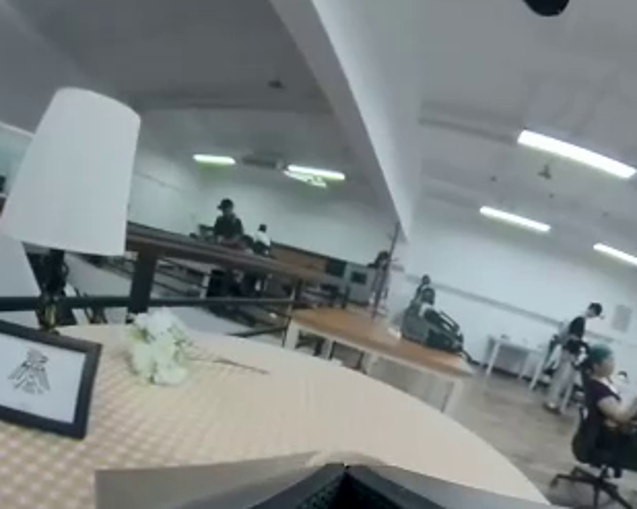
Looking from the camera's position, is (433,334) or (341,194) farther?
(341,194)

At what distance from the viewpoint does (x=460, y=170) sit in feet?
15.934

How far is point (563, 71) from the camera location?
7.838 ft

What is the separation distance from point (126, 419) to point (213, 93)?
4878 mm

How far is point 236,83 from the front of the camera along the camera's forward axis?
394.0 centimetres

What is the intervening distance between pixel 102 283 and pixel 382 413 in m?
5.002

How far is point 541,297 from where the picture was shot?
5.160 meters

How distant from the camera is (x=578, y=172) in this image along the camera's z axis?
11.525ft

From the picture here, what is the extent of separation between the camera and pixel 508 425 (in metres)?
2.793

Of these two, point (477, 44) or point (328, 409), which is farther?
point (477, 44)

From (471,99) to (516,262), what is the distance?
3464 millimetres

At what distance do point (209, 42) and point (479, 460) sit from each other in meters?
4.130

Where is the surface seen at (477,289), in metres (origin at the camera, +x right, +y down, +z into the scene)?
(3.019, 0.598, 5.533)

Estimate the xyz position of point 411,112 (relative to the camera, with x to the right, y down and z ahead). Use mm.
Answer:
(1048, -1685, 3516)

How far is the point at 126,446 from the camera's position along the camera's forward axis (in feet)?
0.919

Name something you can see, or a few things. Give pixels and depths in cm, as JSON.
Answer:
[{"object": "white lamp", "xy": [73, 172], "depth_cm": 28.5}]

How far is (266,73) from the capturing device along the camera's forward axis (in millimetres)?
3587
